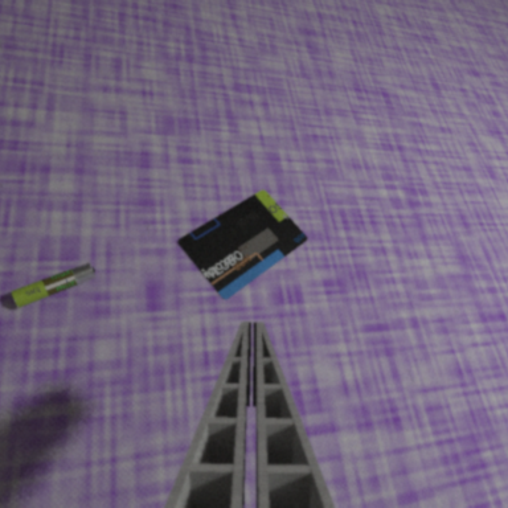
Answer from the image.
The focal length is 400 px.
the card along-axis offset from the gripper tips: 13.8cm
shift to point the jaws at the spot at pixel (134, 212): 8.3cm left, 2.1cm up
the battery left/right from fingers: 11.5cm left
